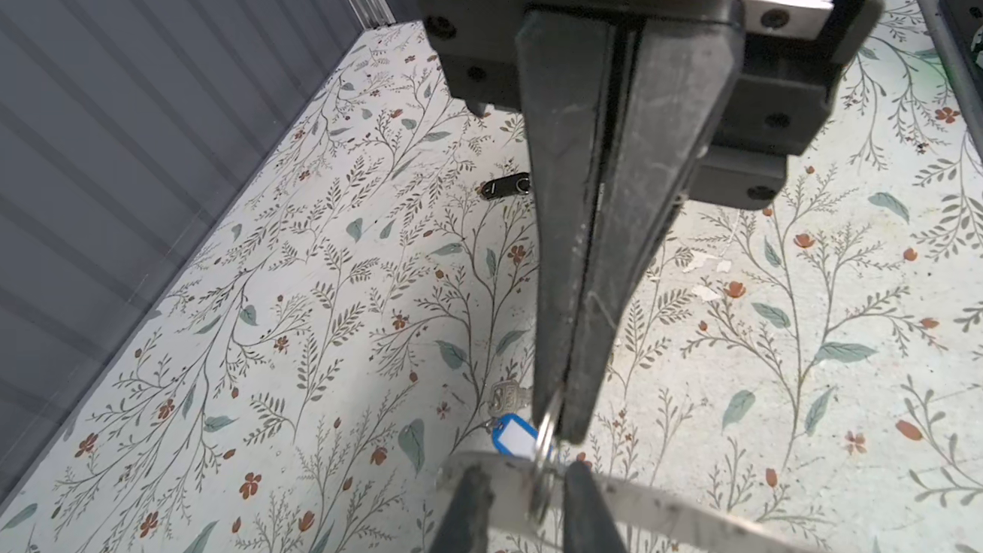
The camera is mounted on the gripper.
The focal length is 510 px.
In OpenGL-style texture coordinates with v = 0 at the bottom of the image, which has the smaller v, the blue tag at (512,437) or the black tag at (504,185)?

the blue tag

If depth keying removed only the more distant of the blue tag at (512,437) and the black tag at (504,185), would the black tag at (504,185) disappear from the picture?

yes

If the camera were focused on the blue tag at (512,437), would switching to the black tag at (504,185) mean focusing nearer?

no

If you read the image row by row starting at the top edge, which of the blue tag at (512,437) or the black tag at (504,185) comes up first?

the black tag

